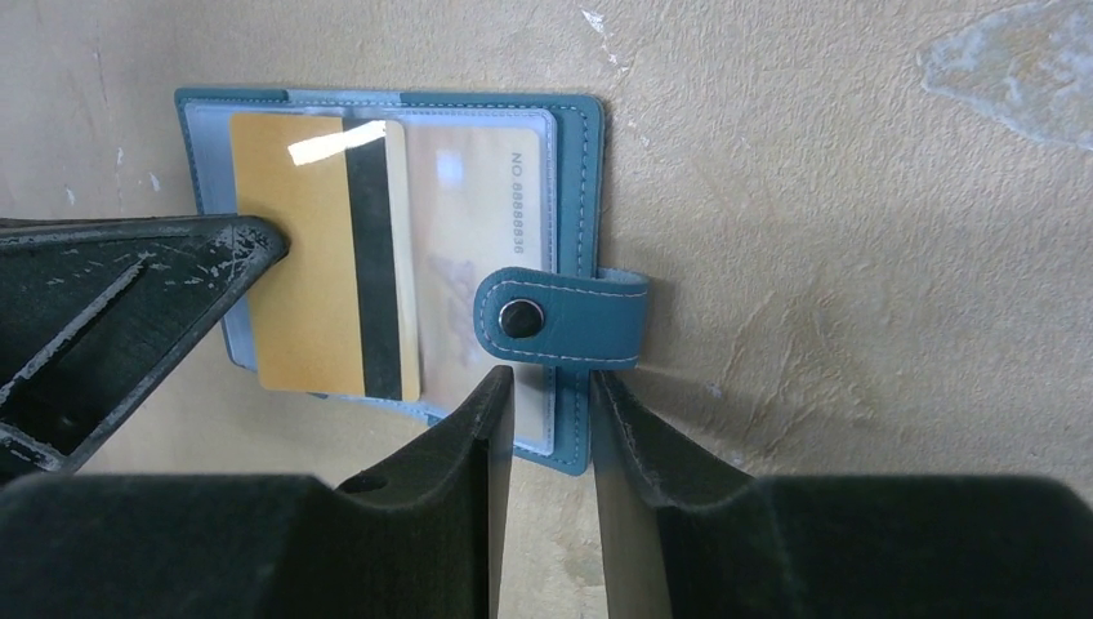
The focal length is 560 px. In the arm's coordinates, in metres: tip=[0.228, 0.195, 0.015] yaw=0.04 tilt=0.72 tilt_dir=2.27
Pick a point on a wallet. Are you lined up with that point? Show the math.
Wallet: at (427, 190)
Going straight down, the gripper lands at: (555, 372)
Error right in the picture ~ -0.037 m
Error up in the picture ~ 0.047 m
Picture right, in the arm's axes = (cos(yaw), sin(yaw)) = (cos(0.04), sin(0.04)) = (0.999, 0.040)
Picture up, in the arm's axes = (-sin(yaw), cos(yaw)) = (-0.040, 0.999)
Move = error right * picture right + error up * picture up = -0.037 * (0.999, 0.040) + 0.047 * (-0.040, 0.999) = (-0.039, 0.045) m
Target = tip + move = (0.228, 0.195) + (-0.039, 0.045) = (0.189, 0.240) m
Length of the move = sqrt((-0.039)**2 + 0.045**2) = 0.060 m
Lined up (within 0.02 m)? 0.060 >= 0.02, so no
